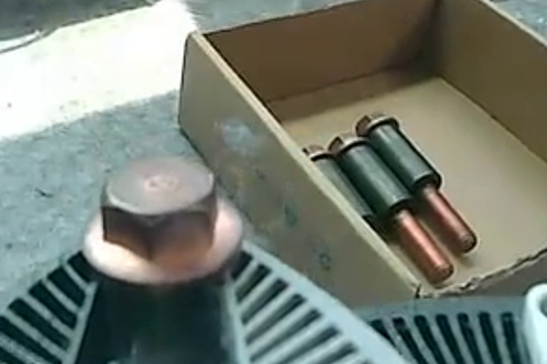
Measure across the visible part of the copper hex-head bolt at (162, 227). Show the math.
True size ≈ 1.6 cm
Edges: (162, 158), (162, 282)
Size in pixels = 282 - 158 = 124 px
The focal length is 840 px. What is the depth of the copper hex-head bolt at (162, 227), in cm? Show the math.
Depth = focal length · true size / size in pixels = 840 · 1.6 / 124 = 10.8 cm
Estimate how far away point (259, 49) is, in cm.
38.4
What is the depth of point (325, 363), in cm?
9.3
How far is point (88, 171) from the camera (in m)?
0.362
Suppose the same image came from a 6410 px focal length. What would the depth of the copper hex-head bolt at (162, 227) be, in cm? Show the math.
Depth = focal length · true size / size in pixels = 6410 · 1.6 / 124 = 82.7 cm
